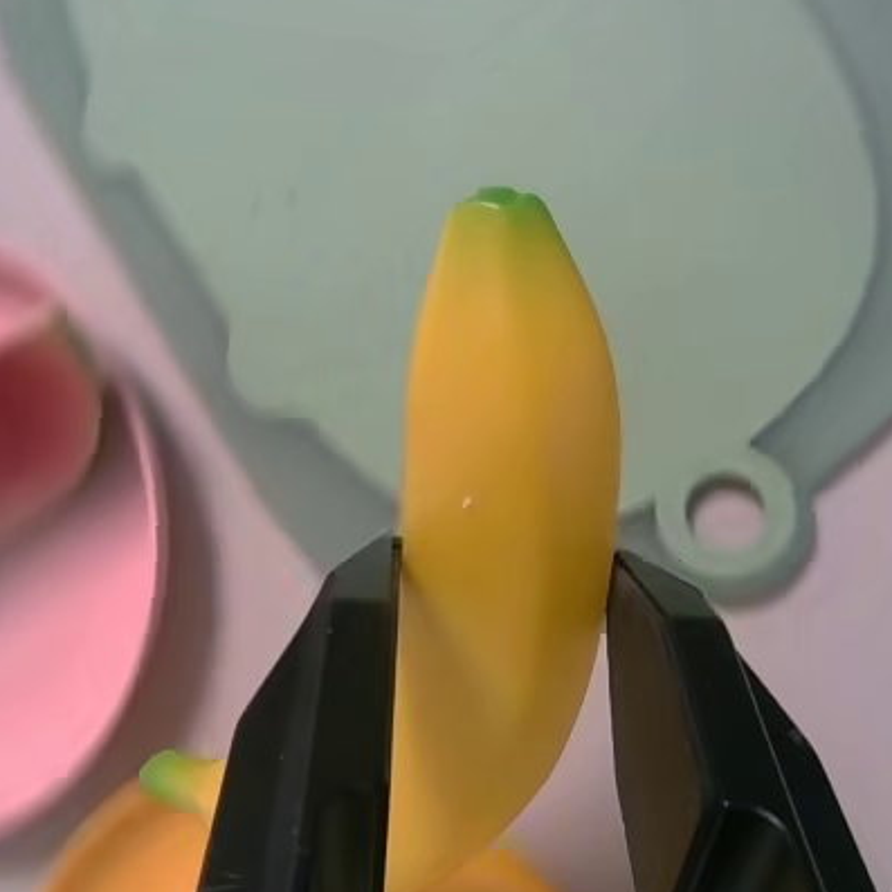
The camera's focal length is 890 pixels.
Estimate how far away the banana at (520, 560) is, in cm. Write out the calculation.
Physical size ≈ 2.9 cm
Edge pixels: (400, 555), (609, 564)
Size in the image = sqrt((609 - 400)^2 + (564 - 555)^2) = 209 px
Distance = focal length * physical size / size in the image = 890 * 2.9 / 209 = 12.3 cm
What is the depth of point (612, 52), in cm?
23.9
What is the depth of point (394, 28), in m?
0.26
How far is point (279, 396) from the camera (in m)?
0.27
